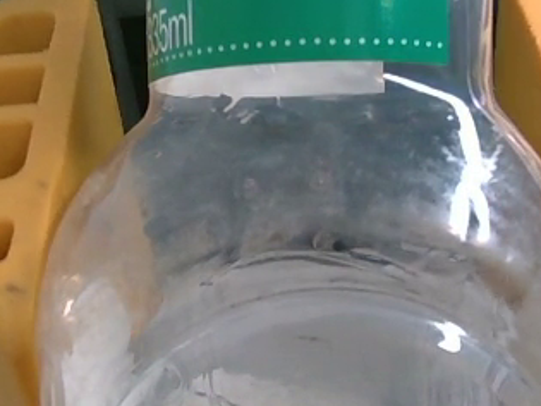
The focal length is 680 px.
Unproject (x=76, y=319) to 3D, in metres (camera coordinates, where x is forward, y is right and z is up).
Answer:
(0.062, -0.018, -0.011)

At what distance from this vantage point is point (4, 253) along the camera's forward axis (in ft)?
0.25

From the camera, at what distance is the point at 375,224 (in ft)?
0.19

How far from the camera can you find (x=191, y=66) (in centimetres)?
7.4

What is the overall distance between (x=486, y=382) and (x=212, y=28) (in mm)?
44

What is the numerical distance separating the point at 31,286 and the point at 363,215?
1.32 inches

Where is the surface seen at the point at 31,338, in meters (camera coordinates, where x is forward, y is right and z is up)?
(0.065, -0.023, -0.013)

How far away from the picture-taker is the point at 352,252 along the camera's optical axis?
0.06 meters

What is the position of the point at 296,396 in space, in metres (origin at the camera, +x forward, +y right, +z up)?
(0.053, 0.002, -0.015)

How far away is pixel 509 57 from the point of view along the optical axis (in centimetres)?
9.2

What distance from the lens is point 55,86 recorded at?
0.296 feet

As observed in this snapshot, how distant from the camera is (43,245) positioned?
0.07 meters

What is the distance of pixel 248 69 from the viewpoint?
69 mm

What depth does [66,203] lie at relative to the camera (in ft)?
0.27

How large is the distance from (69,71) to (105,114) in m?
0.01
